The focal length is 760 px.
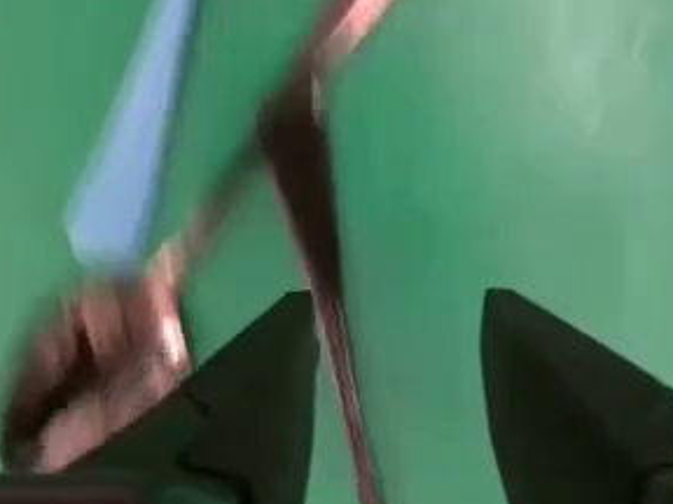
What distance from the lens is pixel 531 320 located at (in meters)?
0.095

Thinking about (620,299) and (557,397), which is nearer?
(557,397)

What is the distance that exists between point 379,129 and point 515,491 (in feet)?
0.362

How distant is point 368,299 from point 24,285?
9.1 cm

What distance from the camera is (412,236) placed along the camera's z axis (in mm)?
193

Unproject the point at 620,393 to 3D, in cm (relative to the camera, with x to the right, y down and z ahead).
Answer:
(2.8, 1.4, 7.6)

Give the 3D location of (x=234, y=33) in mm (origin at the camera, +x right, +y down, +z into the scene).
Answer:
(-25, -53, 182)

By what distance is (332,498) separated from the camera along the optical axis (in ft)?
0.693

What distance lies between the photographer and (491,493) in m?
0.209

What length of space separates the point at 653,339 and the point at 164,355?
0.126 metres

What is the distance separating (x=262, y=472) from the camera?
0.070m

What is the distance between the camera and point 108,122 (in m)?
0.188

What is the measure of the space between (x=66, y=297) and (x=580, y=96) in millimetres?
140

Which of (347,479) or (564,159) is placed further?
(347,479)

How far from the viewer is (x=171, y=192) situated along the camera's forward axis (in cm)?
19.2

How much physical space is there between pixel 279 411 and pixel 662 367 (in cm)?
15.0

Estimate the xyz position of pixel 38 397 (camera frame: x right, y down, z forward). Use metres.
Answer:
(-0.081, 0.039, 0.207)

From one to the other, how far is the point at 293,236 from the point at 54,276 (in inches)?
2.53

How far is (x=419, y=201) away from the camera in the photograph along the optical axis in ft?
0.625

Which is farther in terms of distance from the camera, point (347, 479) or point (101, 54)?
point (347, 479)

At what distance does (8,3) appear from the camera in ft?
0.597

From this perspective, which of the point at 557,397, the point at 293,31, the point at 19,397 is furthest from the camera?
the point at 19,397

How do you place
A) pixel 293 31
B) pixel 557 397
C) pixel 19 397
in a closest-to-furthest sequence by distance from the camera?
pixel 557 397
pixel 293 31
pixel 19 397
